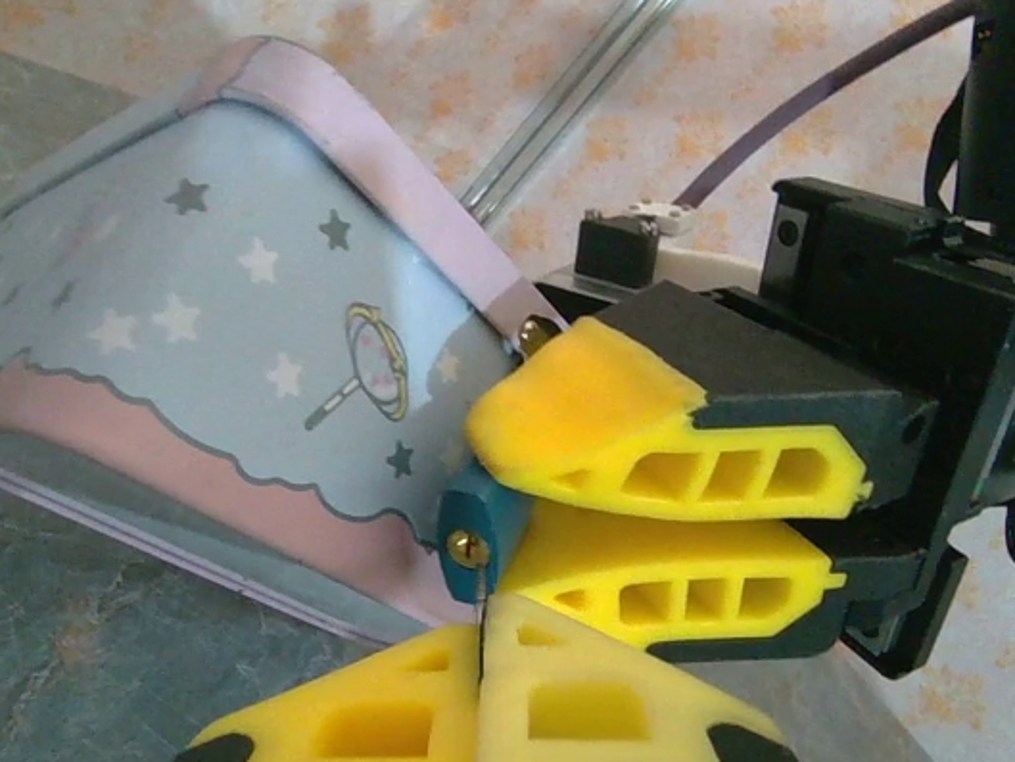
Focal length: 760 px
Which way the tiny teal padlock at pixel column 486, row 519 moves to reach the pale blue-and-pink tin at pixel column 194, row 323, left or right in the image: left.
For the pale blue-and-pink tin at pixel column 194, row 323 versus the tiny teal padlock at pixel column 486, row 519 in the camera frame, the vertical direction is up.
